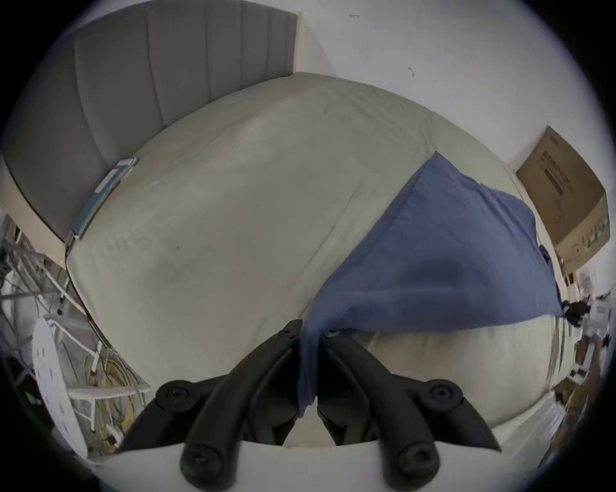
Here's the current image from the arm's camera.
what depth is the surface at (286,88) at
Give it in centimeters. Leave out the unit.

42.2

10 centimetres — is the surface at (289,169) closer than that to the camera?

Nope

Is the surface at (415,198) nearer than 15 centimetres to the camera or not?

Nope

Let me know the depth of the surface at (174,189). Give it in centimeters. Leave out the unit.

17.6

